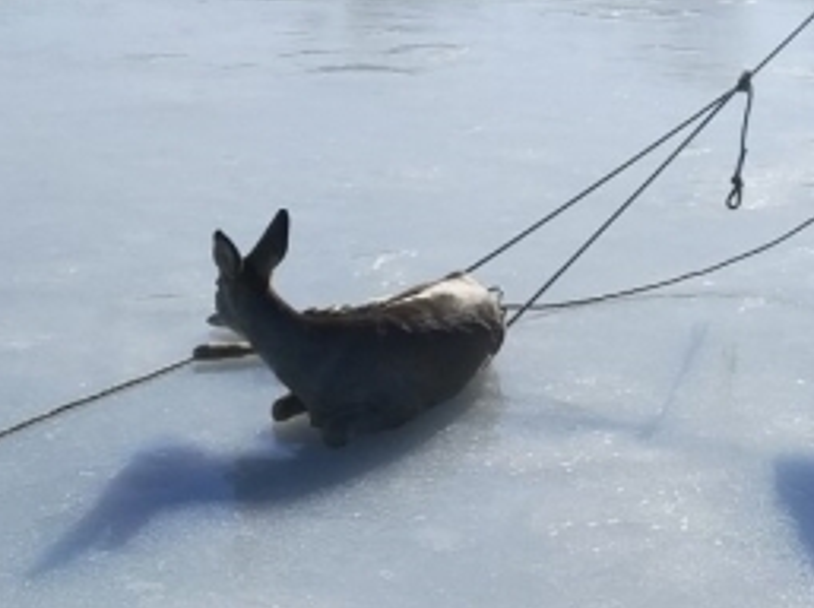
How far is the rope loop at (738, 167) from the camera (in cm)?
399.9
